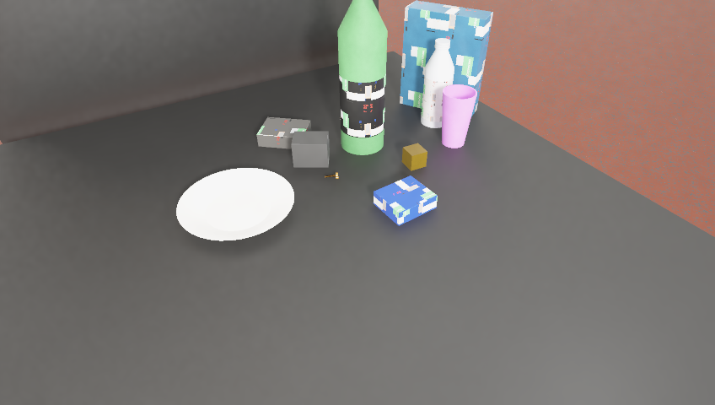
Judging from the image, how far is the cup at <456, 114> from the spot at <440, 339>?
46.7 centimeters
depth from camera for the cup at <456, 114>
91.2 centimeters
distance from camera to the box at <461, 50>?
97.5 centimeters
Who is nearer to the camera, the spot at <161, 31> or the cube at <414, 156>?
the cube at <414, 156>
